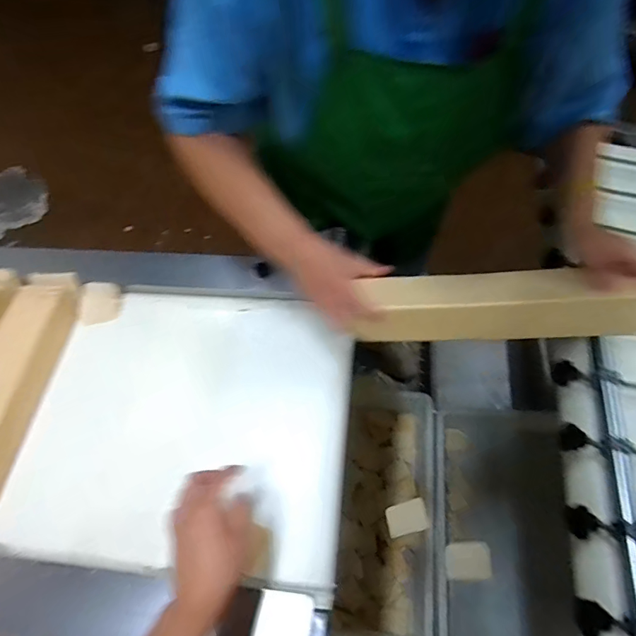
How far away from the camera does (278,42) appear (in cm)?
45.2

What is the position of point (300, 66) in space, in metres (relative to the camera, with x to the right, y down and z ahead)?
(-0.019, -0.274, 0.475)

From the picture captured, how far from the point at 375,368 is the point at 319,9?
125.6cm

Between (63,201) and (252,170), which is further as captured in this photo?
(63,201)

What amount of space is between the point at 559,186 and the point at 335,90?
1.314 feet

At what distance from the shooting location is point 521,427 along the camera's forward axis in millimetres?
1357

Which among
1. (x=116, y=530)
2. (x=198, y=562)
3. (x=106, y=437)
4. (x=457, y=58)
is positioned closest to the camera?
(x=198, y=562)

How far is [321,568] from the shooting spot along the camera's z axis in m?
0.529

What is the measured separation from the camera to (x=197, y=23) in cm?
46.4

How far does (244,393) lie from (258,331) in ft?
0.329

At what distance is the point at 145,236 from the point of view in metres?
2.087

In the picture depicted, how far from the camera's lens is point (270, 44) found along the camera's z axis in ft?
1.482

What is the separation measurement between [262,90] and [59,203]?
1.970m

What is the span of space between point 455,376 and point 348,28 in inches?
51.76

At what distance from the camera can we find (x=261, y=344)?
69.3 cm

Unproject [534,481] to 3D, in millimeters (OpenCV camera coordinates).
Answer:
(685, 518, 1379)

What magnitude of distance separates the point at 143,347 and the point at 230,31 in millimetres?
448

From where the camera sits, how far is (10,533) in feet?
1.778

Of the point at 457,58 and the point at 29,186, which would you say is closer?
the point at 457,58

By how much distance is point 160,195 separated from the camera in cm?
201.4

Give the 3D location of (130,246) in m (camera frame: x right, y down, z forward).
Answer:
(-0.899, -0.340, 2.089)

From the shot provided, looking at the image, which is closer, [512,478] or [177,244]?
[512,478]

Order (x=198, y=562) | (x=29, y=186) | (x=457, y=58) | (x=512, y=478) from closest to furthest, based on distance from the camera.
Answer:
(x=198, y=562) < (x=457, y=58) < (x=512, y=478) < (x=29, y=186)
